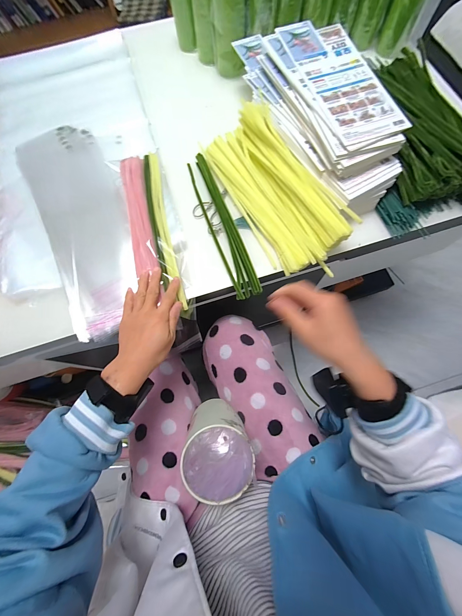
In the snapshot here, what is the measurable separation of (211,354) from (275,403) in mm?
150

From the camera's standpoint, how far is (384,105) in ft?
1.335

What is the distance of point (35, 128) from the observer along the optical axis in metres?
0.556

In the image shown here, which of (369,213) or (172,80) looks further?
(172,80)

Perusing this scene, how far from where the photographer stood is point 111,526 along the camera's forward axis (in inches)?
20.22

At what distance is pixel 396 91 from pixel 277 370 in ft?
1.847

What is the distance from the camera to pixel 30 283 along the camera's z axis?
43.8cm

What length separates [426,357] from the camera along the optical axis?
36.51 inches

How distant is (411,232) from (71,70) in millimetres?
836

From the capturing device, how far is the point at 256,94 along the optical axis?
48.0 centimetres

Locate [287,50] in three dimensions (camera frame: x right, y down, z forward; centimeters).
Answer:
(9.8, -44.2, 44.2)

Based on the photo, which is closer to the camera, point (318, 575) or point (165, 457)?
point (318, 575)

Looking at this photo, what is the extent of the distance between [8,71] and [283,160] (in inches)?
28.75

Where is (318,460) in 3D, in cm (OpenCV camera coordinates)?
(14.1, 24.6, 41.4)

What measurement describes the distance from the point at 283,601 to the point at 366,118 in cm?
60.3

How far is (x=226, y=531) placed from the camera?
13.94 inches

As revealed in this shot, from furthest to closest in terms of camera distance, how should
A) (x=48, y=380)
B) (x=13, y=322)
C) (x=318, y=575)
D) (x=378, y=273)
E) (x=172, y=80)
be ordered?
(x=378, y=273), (x=48, y=380), (x=172, y=80), (x=13, y=322), (x=318, y=575)

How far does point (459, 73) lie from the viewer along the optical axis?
0.996m

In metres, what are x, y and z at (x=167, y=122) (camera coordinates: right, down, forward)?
(-0.137, -0.400, 0.553)

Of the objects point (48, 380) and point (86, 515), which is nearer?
point (86, 515)

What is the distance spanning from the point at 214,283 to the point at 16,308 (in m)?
0.335

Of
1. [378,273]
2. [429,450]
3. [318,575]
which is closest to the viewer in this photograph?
[318,575]

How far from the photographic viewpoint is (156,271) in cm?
41.0
